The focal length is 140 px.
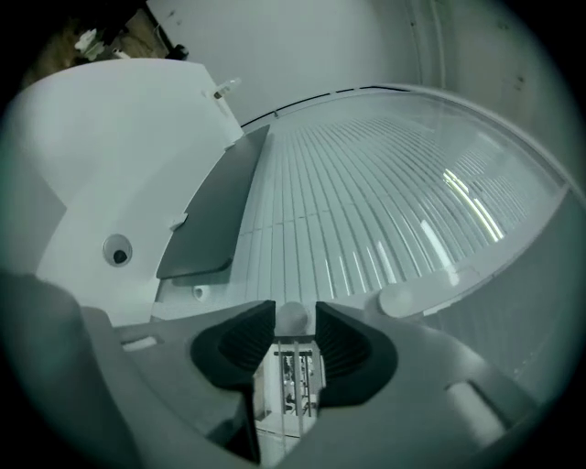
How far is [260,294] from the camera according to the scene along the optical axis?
0.186 meters

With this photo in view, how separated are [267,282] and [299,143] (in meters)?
0.490

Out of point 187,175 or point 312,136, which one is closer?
point 187,175

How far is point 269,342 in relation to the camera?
96 millimetres

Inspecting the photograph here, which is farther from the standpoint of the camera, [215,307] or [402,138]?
[402,138]

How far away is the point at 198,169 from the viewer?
413mm

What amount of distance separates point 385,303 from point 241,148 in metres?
0.626

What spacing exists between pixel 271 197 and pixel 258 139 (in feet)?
1.083

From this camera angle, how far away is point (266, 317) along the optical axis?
95 millimetres

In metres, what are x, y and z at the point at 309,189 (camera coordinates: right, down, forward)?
(0.033, -0.093, 0.288)

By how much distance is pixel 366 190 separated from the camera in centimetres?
23.7

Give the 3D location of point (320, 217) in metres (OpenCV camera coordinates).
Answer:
(0.045, -0.026, 0.235)

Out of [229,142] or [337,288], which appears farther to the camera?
[229,142]

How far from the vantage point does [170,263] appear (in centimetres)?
22.7

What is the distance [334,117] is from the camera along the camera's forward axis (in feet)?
1.839

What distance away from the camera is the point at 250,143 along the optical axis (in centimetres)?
48.3

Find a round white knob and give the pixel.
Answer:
[293, 318]

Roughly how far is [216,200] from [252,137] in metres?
0.429
